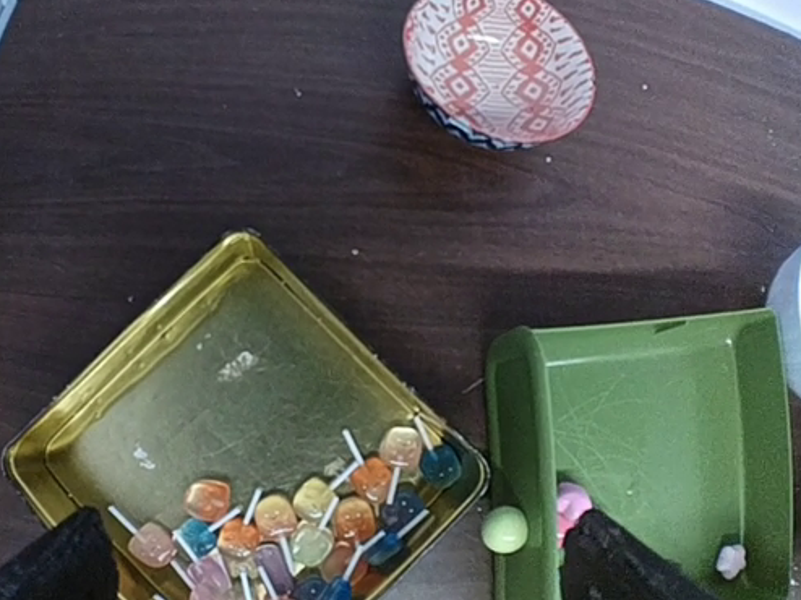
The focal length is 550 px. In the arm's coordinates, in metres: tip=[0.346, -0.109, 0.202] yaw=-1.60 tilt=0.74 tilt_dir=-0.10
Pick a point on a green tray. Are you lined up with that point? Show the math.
Green tray: pixel (663, 415)
Where the gripper would land if lowered straight down: (315, 479)
Gap right in the image ≈ 0.216 m
Gap up in the image ≈ 0.023 m
Image right, in the arm's axes = (cos(yaw), sin(yaw)) = (cos(-1.60), sin(-1.60)) = (-0.029, -1.000)
Image up, in the arm's axes = (-sin(yaw), cos(yaw)) = (1.000, -0.029)
Move = gap right × image right + gap up × image up = 0.216 × (-0.029, -1.000) + 0.023 × (1.000, -0.029) = (0.017, -0.217) m
New position = tip + move = (0.346, -0.109) + (0.017, -0.217) = (0.363, -0.326) m
Length of the move = √(0.017² + (-0.217)²) = 0.218 m
Lined up (within 0.02 m)? 0.218 ≥ 0.02, so no
